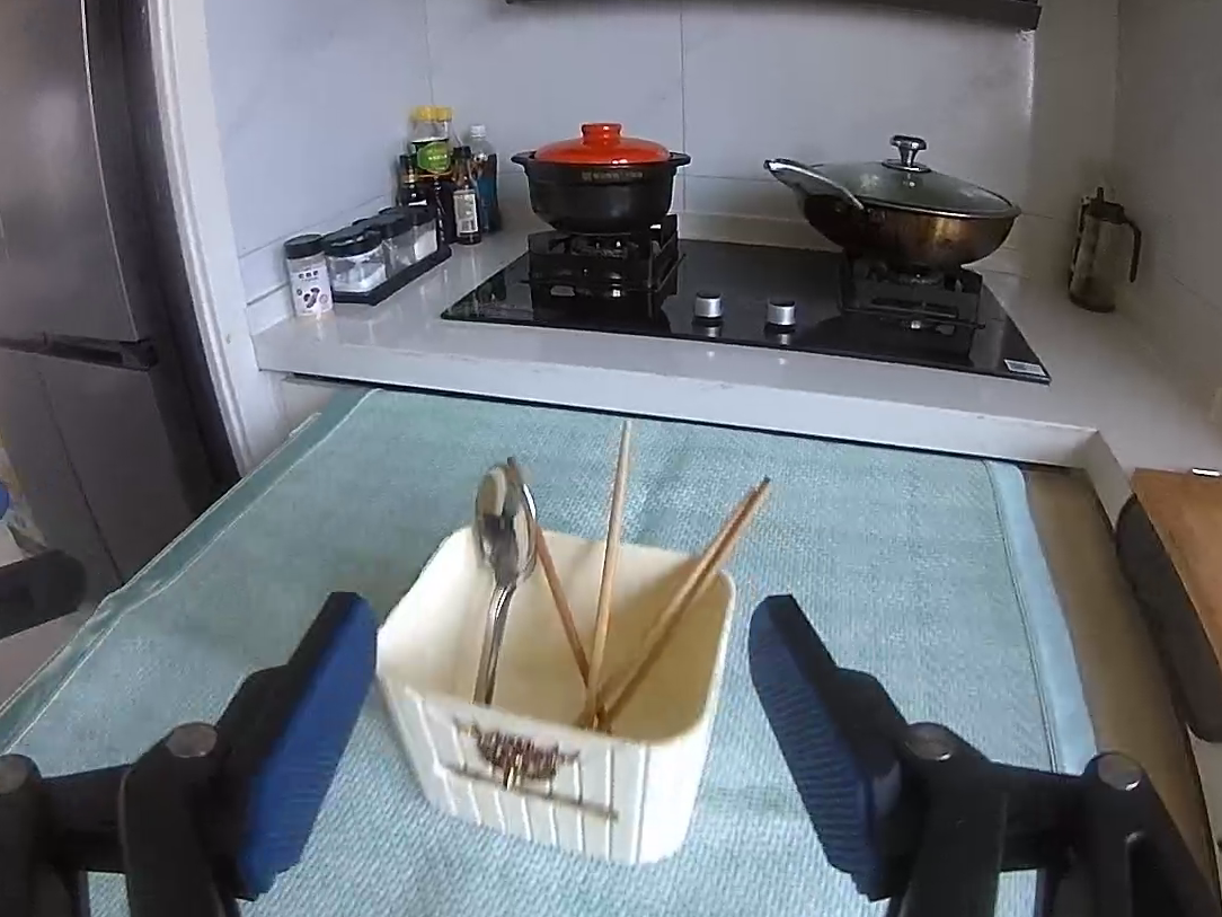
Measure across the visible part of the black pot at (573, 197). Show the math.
Physical span ≈ 19.7 cm
Edge pixels: (528, 192), (671, 193)
Span in the image = √((671 − 528)² + (193 − 192)²) = 143 px
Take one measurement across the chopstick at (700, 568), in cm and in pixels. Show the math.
Physical span ≈ 14.9 cm
Edge pixels: (605, 707), (761, 480)
Span in the image = √((761 − 605)² + (707 − 480)²) = 275 px
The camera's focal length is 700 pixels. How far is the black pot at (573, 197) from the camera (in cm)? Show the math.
Depth = focal length × physical span / span in the image = 700 × 19.7 / 143 = 96.4 cm
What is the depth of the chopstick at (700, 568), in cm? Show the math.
Depth = focal length × physical span / span in the image = 700 × 14.9 / 275 = 37.9 cm
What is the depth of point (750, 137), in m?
1.091
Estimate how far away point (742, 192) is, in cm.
114.1
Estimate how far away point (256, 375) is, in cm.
89.8
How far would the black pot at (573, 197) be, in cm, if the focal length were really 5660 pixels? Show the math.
Depth = focal length × physical span / span in the image = 5660 × 19.7 / 143 = 779.7 cm
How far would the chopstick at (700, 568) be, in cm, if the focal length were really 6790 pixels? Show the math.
Depth = focal length × physical span / span in the image = 6790 × 14.9 / 275 = 367.9 cm
